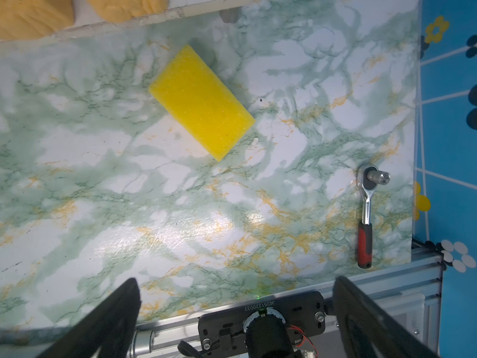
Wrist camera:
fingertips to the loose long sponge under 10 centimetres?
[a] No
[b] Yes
a
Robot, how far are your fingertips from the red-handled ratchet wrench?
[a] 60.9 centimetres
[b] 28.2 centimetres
b
